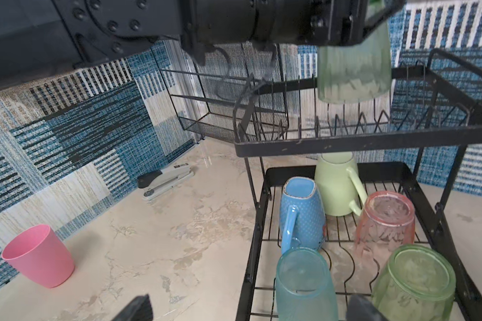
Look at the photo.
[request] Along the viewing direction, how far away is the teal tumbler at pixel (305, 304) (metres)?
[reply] 0.261 metres.
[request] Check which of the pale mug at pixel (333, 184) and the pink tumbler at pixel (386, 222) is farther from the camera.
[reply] The pale mug is the more distant one.
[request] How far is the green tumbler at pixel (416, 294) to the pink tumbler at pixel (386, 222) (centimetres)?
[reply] Close to 9.5 centimetres.
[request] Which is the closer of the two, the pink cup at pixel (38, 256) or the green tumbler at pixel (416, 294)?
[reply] It's the green tumbler.
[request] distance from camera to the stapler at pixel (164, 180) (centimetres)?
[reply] That's 67.9 centimetres.
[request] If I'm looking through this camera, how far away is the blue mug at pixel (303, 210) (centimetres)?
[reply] Close to 38.1 centimetres.
